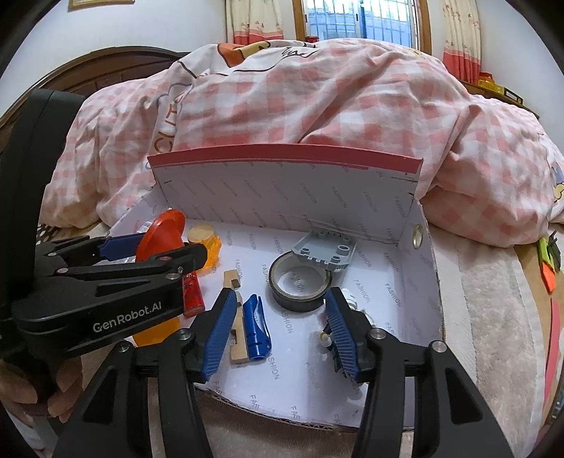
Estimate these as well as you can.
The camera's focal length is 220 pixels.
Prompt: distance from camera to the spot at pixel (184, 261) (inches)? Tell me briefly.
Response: 5.0 inches or so.

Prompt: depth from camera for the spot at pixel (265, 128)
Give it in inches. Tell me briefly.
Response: Somewhere near 7.6 inches.

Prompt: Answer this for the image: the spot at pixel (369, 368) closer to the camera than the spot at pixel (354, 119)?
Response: yes

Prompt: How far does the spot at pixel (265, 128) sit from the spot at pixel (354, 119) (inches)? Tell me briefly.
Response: About 3.3 inches, straight-line.

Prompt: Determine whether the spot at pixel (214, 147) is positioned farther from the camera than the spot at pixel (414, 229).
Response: yes

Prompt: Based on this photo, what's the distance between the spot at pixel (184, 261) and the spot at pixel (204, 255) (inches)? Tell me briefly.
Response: Around 1.0 inches, point to point.

